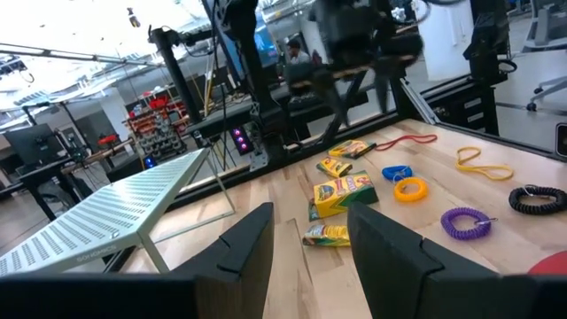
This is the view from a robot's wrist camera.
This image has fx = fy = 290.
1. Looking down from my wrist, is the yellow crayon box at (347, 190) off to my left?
no
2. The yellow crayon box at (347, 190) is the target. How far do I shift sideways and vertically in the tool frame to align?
8.8 cm to the right, 14.4 cm down
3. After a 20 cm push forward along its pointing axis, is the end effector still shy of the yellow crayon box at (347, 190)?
yes
